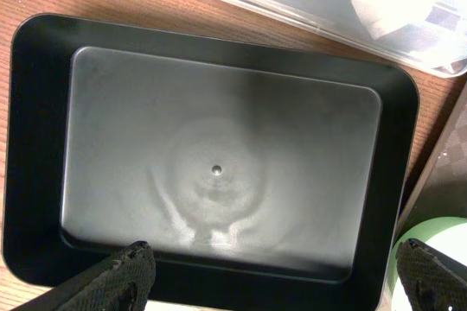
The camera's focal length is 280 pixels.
Tell me the sideways distance I'd have to cover to line up with the black bin near (47, 155).
left: 17.3 cm
Estimate how much forward motion is left before the fingertips draw even with the black bin near (47, 155).
12.0 cm
